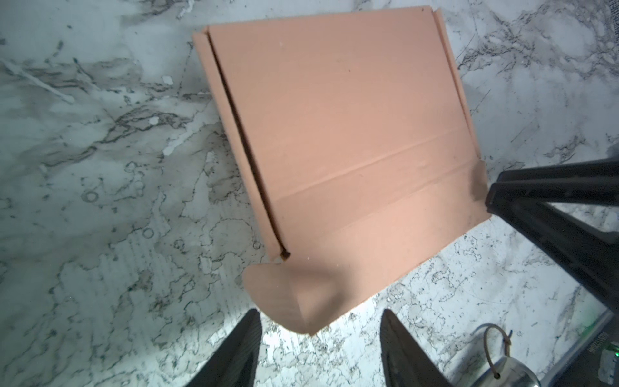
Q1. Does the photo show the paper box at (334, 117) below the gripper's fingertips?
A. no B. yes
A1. A. no

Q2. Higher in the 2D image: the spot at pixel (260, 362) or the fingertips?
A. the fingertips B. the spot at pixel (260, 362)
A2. A. the fingertips

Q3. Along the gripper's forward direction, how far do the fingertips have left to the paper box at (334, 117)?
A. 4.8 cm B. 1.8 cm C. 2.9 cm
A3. A. 4.8 cm

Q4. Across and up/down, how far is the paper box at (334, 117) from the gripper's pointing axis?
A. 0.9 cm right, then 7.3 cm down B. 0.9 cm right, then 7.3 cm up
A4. B. 0.9 cm right, then 7.3 cm up

